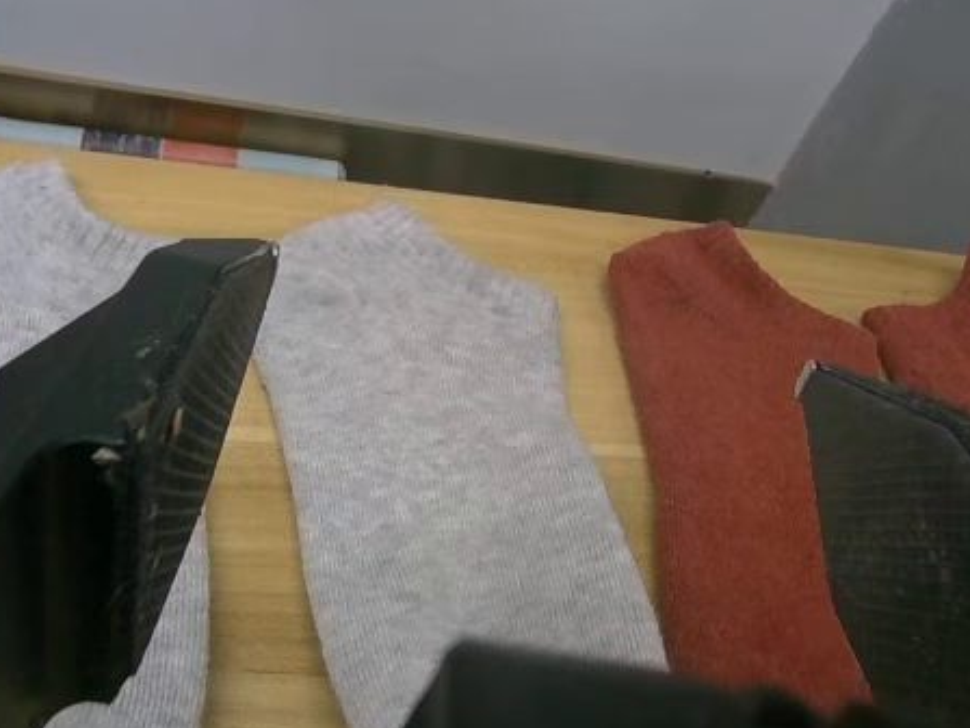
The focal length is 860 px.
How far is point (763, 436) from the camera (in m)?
0.230
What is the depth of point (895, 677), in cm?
8.0
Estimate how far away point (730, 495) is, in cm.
21.7
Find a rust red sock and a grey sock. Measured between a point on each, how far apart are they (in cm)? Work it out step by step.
Rust red sock: at (715, 339), depth ≈ 25.3 cm
Grey sock: at (451, 497), depth ≈ 21.2 cm
Gap in the image plane ≈ 8.5 cm
Depth gap = 25.3 − 21.2 = 4.1 cm
Distance = √(gap in the image plane² + depth gap²) = √(8.5² + 4.1²) = 9.4 cm
